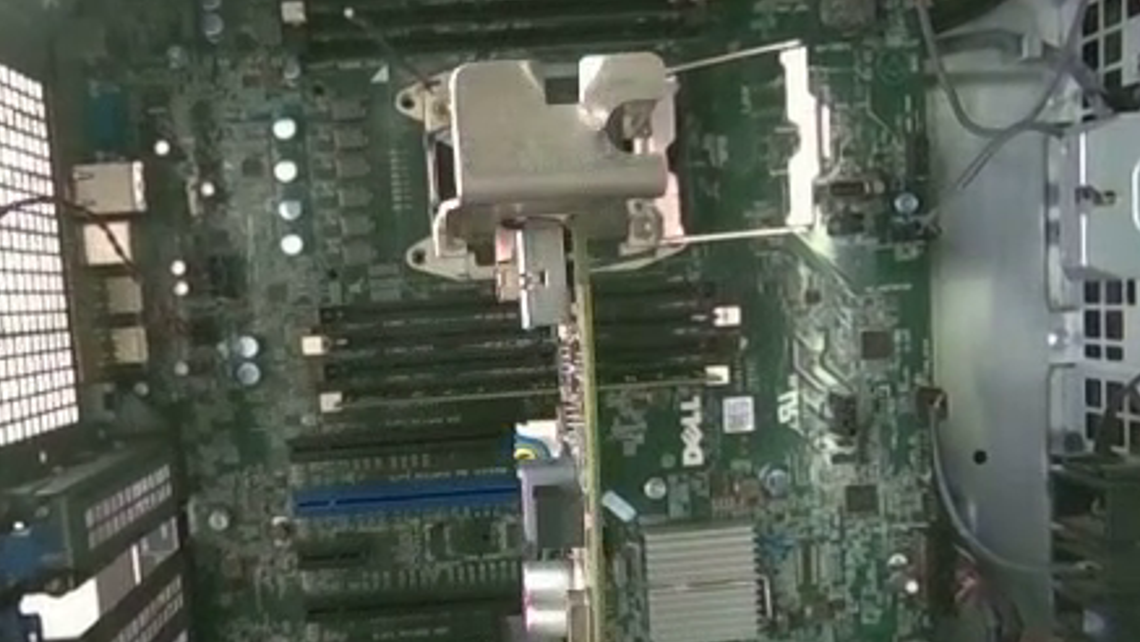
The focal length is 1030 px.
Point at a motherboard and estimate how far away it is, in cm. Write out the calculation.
Location: (358, 395)
Opposite edges: (106, 364), (925, 296)
Apparent span = sqrt((925 - 106)^2 + (364 - 296)^2) = 822 px
True span ≈ 30.1 cm
Distance = focal length * true span / apparent span = 1030 * 30.1 / 822 = 37.7 cm
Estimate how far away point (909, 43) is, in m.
0.375
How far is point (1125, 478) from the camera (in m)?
0.320
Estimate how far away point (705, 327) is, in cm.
37.8
